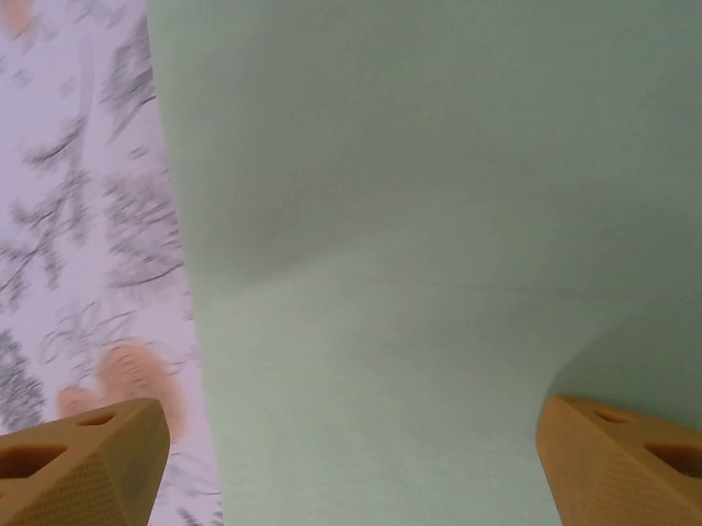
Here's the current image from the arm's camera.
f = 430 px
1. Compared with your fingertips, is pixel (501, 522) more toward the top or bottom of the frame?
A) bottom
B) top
A
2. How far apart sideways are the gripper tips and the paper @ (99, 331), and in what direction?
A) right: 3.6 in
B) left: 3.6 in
B
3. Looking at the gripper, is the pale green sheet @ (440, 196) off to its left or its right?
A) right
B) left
A
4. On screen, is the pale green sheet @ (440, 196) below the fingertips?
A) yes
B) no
B
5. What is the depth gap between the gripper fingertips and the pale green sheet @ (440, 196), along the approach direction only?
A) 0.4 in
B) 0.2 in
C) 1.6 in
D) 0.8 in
D
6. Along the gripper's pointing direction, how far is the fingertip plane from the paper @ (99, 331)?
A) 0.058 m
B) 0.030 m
A
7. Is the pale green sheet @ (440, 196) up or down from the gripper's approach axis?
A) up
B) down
A
